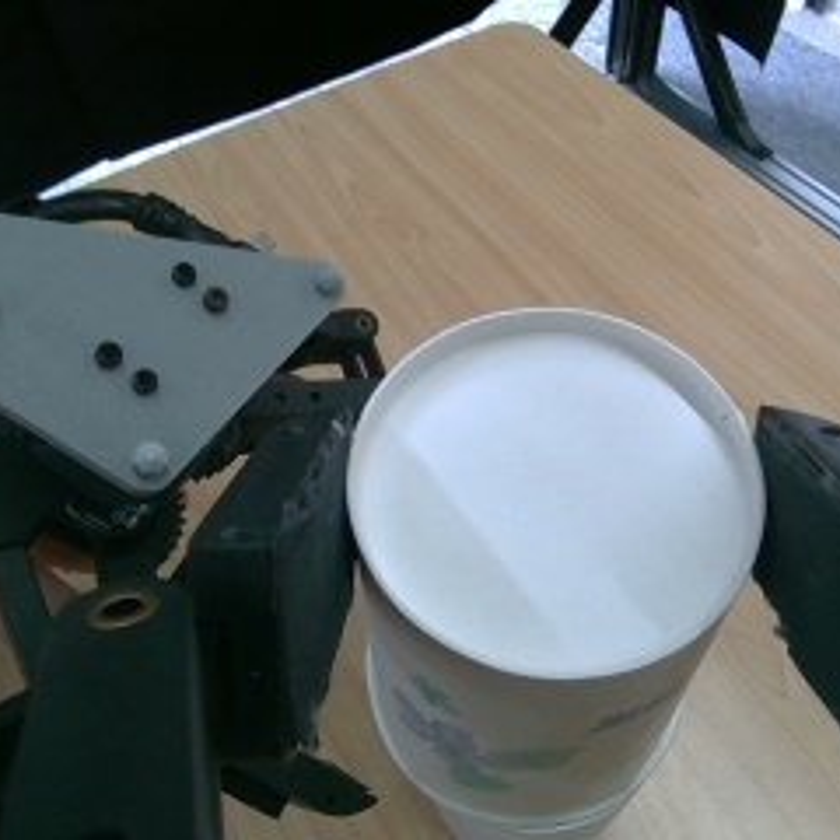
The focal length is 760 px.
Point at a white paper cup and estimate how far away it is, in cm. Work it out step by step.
Position in the image: (554, 481)
Edge pixels: (365, 574), (747, 574)
Size in pixels = 747 - 365 = 382 px
Real size ≈ 4.4 cm
Distance from the camera = focal length · real size / size in pixels = 760 · 4.4 / 382 = 8.8 cm
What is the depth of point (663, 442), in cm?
9.7
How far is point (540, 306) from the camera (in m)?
0.41
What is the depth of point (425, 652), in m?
0.09
